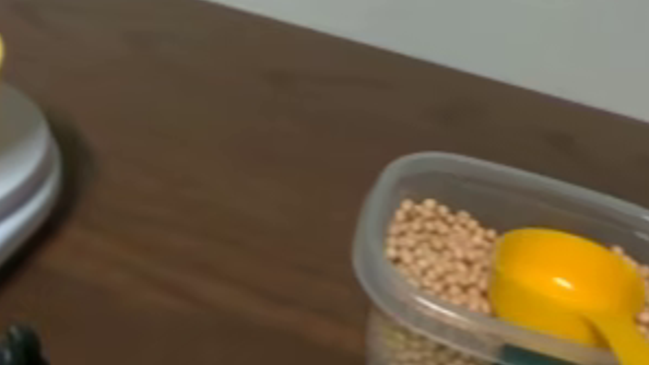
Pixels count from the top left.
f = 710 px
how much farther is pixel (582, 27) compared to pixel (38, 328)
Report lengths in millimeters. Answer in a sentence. The depth offset of pixel (582, 27) relative to pixel (38, 328) is 262 mm.
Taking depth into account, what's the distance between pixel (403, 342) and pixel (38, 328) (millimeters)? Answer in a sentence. The straight-line distance between pixel (403, 342) and pixel (38, 328) is 153 mm.
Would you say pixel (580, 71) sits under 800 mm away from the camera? yes
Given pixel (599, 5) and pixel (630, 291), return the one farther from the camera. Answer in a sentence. From the camera's viewpoint, the farther of pixel (599, 5) and pixel (630, 291) is pixel (599, 5).
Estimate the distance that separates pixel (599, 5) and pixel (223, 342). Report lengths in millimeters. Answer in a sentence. The distance from pixel (599, 5) to pixel (223, 342) is 422 mm.
